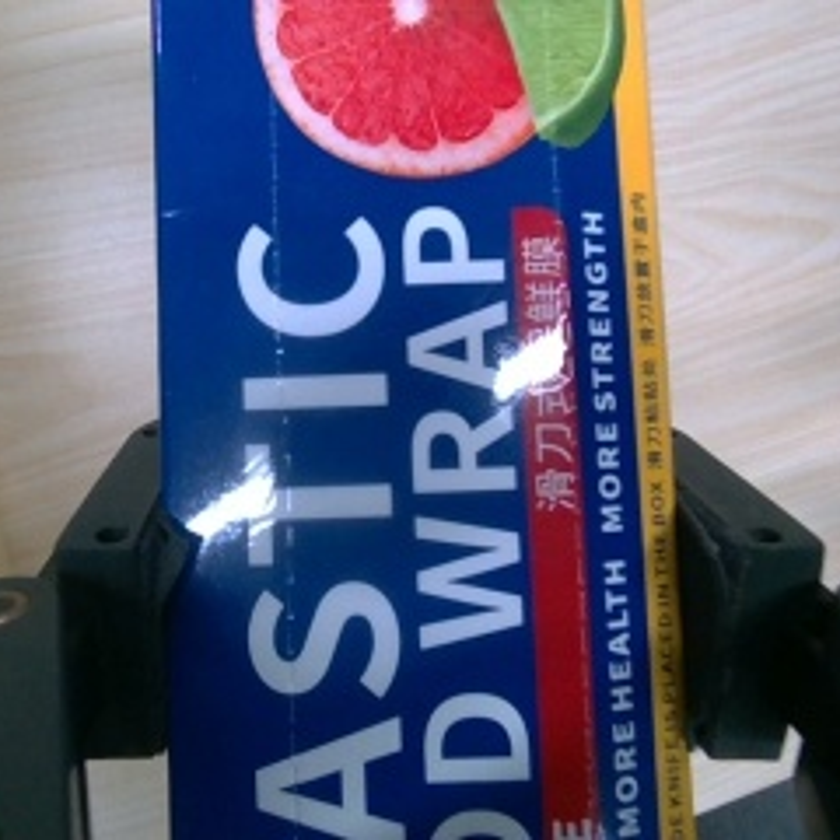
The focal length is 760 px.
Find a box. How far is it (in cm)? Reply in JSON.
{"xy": [414, 421], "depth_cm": 8.1}
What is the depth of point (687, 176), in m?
0.315
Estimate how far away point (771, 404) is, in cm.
33.2
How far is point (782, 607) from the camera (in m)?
0.073
